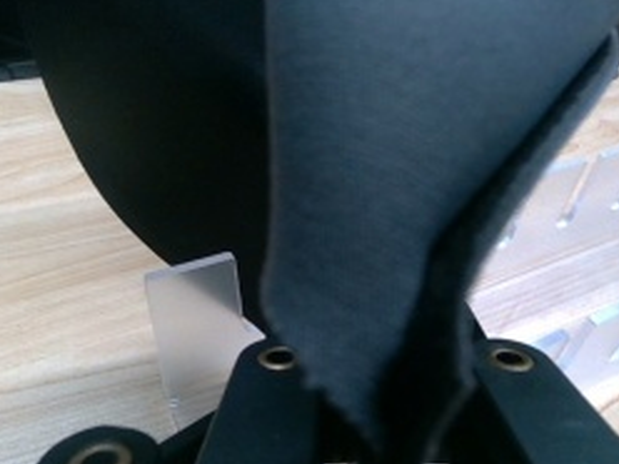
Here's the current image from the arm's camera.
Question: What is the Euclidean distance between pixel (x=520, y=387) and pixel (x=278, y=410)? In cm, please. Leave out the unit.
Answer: 3.2

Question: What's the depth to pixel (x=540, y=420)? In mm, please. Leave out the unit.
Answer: 64

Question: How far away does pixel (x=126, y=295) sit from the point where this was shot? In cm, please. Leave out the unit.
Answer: 33.1

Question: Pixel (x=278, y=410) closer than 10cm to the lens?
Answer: Yes.

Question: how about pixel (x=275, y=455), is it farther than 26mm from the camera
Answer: Yes.

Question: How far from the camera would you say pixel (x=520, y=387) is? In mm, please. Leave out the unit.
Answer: 70

